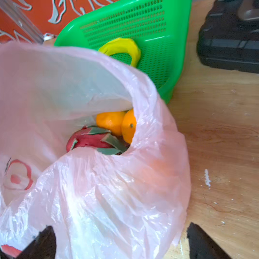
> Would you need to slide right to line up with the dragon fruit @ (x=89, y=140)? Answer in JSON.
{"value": false}
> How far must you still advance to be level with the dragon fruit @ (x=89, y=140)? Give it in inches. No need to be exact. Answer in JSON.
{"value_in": 9}
